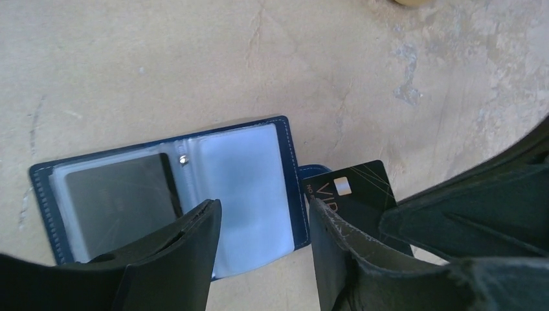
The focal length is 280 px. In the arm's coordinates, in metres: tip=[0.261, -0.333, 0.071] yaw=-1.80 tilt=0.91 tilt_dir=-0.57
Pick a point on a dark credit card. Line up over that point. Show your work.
Dark credit card: at (353, 190)
Going straight down, the gripper lands at: (242, 196)
Gap right in the image ≈ 0.055 m
Gap up in the image ≈ 0.006 m
Image right, in the arm's axes = (cos(yaw), sin(yaw)) = (cos(-1.80), sin(-1.80)) = (-0.227, -0.974)
Image up, in the arm's axes = (-sin(yaw), cos(yaw)) = (0.974, -0.227)
Move = gap right × image right + gap up × image up = 0.055 × (-0.227, -0.974) + 0.006 × (0.974, -0.227) = (-0.007, -0.055) m
Goal = tip + move = (0.261, -0.333) + (-0.007, -0.055) = (0.254, -0.388) m
Length of the move = √((-0.007)² + (-0.055)²) = 0.055 m
Lined up before moving (within 0.02 m)? 0.055 ≥ 0.02, so no
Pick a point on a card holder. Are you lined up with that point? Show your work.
Card holder: at (109, 201)
Going straight down, the gripper lands at: (242, 196)
Gap right in the image ≈ -0.078 m
Gap up in the image ≈ 0.000 m
Image right, in the arm's axes = (cos(yaw), sin(yaw)) = (cos(-1.80), sin(-1.80)) = (-0.227, -0.974)
Image up, in the arm's axes = (-sin(yaw), cos(yaw)) = (0.974, -0.227)
Move = gap right × image right + gap up × image up = -0.078 × (-0.227, -0.974) + 0.000 × (0.974, -0.227) = (0.018, 0.076) m
Goal = tip + move = (0.261, -0.333) + (0.018, 0.076) = (0.279, -0.257) m
Length of the move = √(0.018² + 0.076²) = 0.078 m
Lined up (within 0.02 m)? 0.078 ≥ 0.02, so no
